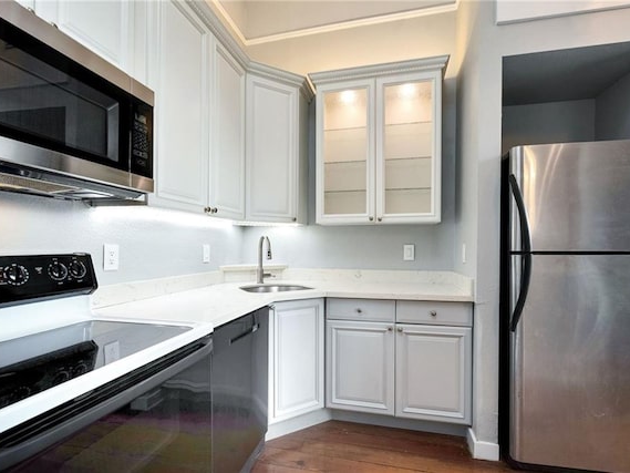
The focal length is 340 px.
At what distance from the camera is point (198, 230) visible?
7.37 ft

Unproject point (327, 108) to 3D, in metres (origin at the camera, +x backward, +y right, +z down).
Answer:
(-2.52, 0.09, -0.96)

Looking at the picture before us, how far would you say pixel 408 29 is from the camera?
262 cm

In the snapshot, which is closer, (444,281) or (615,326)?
(615,326)

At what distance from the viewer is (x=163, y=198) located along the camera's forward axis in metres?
1.57

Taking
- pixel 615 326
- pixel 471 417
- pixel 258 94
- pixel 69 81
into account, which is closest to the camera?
pixel 69 81

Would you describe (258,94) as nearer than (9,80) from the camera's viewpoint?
No

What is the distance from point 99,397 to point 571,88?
9.58 ft

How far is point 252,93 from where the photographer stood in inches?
93.7

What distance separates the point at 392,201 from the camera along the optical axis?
2.38m

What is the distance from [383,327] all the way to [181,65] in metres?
1.81

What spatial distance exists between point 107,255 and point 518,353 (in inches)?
80.4

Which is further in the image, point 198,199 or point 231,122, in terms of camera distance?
point 231,122

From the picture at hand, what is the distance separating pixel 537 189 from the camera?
1659 millimetres

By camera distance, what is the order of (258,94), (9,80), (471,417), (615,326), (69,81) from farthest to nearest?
(258,94) → (471,417) → (615,326) → (69,81) → (9,80)

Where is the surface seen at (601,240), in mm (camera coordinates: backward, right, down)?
(-1591, 1376, 21)

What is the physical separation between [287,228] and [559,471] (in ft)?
7.34

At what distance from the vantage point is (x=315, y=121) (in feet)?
9.15

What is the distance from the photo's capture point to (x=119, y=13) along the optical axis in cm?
133

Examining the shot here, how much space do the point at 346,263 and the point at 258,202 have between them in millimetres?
853

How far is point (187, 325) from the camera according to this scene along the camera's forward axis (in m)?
1.22

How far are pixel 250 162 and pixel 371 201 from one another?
0.89 m

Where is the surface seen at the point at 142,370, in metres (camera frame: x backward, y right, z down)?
(-0.93, -0.47, 0.36)
